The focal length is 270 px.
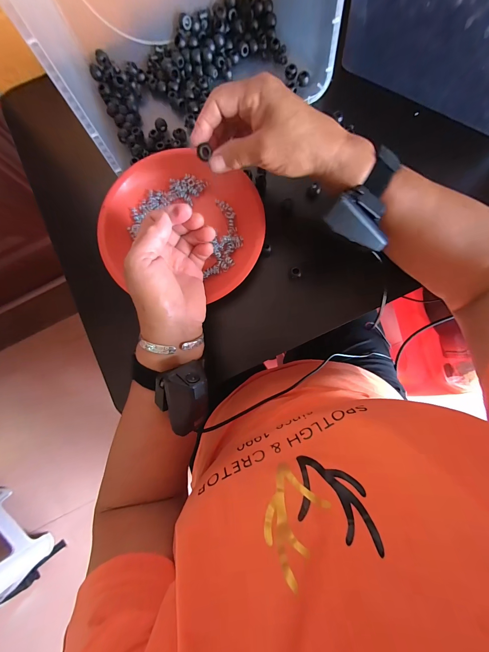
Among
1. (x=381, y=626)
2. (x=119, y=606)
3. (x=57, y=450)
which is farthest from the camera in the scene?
(x=57, y=450)

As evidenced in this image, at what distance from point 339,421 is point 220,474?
0.385ft

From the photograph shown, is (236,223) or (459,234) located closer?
(459,234)

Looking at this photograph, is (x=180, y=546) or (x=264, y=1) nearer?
(x=180, y=546)

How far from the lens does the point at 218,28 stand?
0.344 m

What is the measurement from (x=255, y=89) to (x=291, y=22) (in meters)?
0.226

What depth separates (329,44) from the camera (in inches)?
12.08

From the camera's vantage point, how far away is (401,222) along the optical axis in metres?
0.254

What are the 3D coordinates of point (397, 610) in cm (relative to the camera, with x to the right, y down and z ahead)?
(8.2, 15.2, 14.2)

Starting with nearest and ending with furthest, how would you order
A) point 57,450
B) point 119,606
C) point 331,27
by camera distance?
point 119,606 < point 331,27 < point 57,450

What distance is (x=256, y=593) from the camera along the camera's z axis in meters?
0.162

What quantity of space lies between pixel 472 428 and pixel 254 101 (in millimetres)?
304

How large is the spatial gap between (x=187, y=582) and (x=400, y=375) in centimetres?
64.6

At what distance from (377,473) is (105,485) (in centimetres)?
26.6

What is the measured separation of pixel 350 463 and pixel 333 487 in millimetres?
23

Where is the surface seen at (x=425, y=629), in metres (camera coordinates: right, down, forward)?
(0.090, 0.151, 0.132)

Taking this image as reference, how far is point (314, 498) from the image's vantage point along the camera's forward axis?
19.5 cm

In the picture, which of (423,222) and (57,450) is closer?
(423,222)

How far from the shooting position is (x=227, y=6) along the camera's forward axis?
1.099ft

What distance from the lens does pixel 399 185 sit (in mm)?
236

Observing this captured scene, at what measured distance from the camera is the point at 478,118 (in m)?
0.336

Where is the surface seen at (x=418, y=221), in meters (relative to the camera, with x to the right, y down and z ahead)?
(0.161, -0.097, 0.246)

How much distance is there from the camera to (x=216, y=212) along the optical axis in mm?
344
